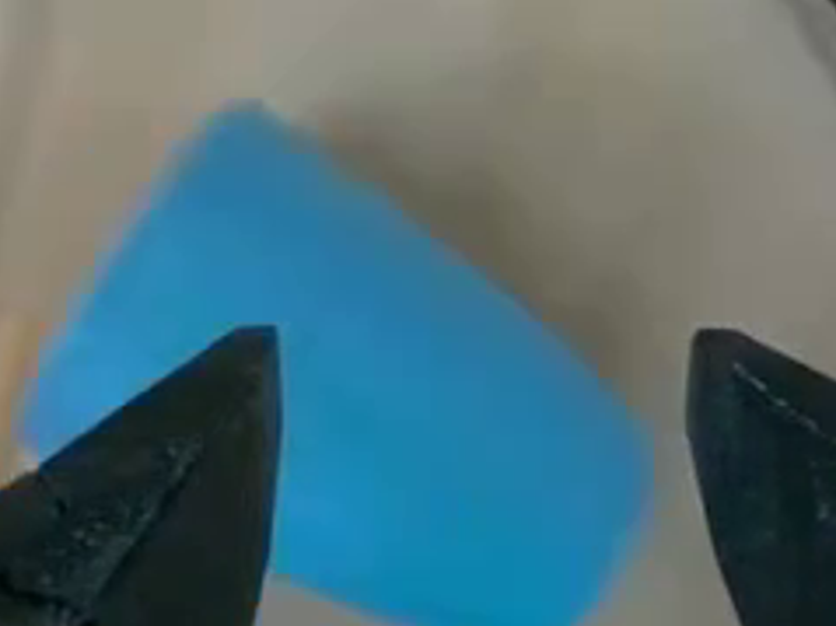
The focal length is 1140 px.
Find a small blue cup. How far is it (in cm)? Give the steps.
Pixel: (344, 396)
Edge pixels: (104, 259), (623, 555)
Apparent span = sqrt((623 - 104)^2 + (555 - 259)^2) = 597 px
Physical span ≈ 10.4 cm
Distance = focal length * physical span / apparent span = 1140 * 10.4 / 597 = 19.9 cm
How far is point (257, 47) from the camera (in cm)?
25.2
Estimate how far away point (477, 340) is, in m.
0.21
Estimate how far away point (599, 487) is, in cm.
20.2
